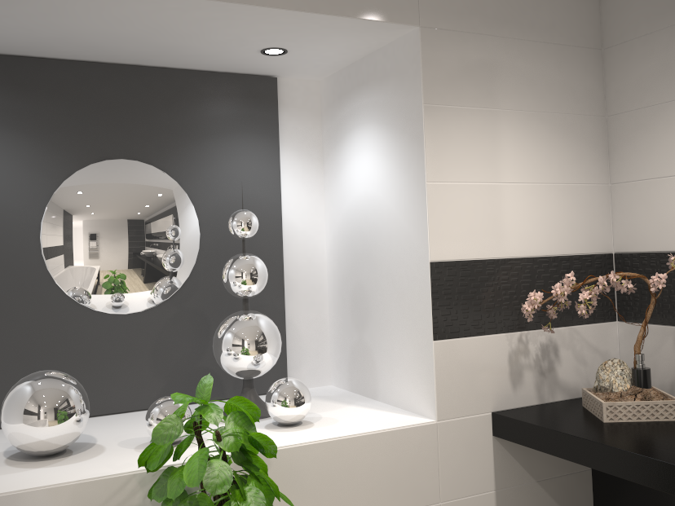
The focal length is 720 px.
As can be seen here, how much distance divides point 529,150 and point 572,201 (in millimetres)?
288

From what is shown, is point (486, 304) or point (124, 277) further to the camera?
point (124, 277)

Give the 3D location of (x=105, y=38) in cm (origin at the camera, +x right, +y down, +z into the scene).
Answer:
(-83, -77, 256)

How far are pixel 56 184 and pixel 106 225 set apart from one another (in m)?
0.24

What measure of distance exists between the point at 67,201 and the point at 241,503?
4.75 feet

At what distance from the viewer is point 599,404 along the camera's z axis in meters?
2.48

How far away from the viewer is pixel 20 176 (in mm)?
2721

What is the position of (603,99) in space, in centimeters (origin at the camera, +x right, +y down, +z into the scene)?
(109, -63, 294)

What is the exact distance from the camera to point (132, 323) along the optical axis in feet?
9.50

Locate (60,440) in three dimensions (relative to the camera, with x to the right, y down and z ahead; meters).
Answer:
(-0.84, 0.57, 2.23)

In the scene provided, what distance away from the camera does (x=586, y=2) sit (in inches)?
115

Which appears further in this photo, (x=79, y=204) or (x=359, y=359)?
(x=359, y=359)

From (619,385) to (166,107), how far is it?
2.04 meters

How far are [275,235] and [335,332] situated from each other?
51cm

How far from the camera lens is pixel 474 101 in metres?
2.65

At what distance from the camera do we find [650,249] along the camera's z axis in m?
2.79

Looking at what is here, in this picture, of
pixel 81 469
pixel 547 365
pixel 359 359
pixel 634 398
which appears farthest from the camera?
pixel 359 359

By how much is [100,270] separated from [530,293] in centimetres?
162

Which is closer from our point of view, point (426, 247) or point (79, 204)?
point (426, 247)

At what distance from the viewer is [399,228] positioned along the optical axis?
8.93 feet

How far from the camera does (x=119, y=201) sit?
9.30 feet

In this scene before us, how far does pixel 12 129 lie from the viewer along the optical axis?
8.89ft

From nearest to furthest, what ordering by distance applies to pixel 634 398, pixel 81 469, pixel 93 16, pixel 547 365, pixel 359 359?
pixel 81 469, pixel 93 16, pixel 634 398, pixel 547 365, pixel 359 359
